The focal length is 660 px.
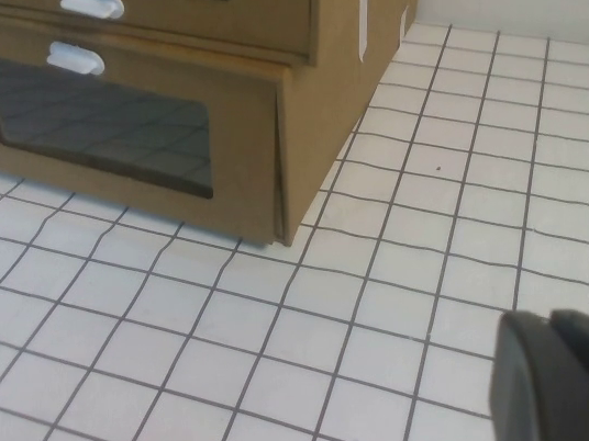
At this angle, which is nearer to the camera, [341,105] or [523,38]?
[341,105]

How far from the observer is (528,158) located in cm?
53.9

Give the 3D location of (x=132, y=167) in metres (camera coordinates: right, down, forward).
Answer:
(-0.117, -0.038, 0.479)

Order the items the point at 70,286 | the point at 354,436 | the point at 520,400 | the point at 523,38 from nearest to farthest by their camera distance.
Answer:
the point at 520,400 → the point at 354,436 → the point at 70,286 → the point at 523,38

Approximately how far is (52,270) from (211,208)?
119 mm

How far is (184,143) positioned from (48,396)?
180mm

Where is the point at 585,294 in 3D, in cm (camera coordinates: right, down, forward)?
(18.9, 4.9, 43.8)

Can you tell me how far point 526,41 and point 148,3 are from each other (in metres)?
0.431

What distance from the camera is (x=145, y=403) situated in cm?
38.8

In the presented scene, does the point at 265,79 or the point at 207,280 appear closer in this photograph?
the point at 265,79

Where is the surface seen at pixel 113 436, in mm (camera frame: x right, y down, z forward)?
(-102, 122, 374)

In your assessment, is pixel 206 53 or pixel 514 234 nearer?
pixel 206 53

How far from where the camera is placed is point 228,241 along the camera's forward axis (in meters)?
0.483

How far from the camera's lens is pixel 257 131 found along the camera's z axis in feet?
1.333

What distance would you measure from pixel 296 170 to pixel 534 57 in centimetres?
33.2

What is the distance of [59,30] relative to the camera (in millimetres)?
405

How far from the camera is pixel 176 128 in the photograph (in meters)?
0.439

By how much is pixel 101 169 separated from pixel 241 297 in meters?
0.147

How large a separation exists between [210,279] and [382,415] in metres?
0.151

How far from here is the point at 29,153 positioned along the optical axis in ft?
1.655

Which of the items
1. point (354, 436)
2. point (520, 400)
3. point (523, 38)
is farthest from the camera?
point (523, 38)

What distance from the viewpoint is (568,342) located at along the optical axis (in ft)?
0.327

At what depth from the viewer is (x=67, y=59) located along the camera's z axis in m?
0.415
